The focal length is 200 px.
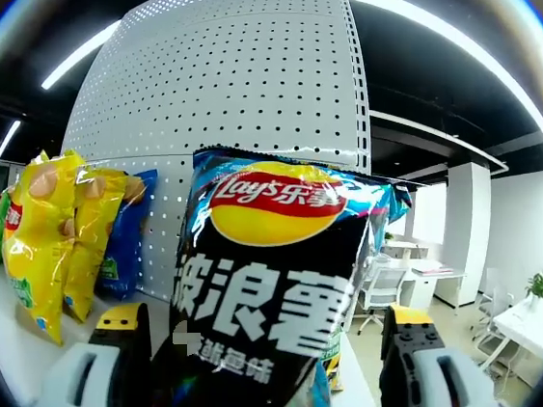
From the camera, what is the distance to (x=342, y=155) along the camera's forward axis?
9.02 inches

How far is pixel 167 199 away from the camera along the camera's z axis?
0.258m

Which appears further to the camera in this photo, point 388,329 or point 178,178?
point 178,178

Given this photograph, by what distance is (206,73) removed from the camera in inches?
10.26

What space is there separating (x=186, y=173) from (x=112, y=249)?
0.145 m

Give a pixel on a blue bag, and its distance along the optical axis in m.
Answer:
(128,235), 0.219 m

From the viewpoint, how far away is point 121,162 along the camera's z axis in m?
0.272

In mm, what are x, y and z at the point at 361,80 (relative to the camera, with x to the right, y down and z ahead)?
(131, -180, 237)

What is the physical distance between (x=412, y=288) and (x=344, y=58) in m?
2.649

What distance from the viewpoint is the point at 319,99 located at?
238mm

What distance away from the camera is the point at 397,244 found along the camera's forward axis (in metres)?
4.417

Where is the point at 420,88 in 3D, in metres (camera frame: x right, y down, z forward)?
(1.852, -1.456, 1.718)

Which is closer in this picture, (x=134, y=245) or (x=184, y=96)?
(x=134, y=245)

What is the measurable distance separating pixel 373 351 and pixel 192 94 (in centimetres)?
249.9

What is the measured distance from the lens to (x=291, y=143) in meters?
0.238

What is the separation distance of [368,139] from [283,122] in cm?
11.3

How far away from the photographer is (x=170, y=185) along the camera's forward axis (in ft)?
0.846

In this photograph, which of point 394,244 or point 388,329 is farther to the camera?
point 394,244

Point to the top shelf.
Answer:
(9, 351)
